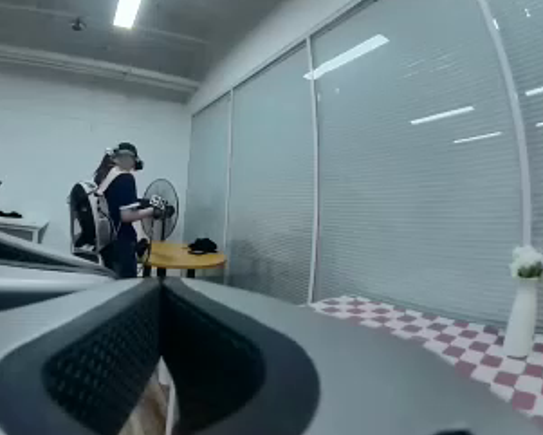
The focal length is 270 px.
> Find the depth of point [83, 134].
2.63 meters
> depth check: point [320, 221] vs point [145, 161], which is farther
Point [145, 161]
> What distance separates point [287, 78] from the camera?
1.94 meters
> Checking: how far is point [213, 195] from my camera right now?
2.82 meters
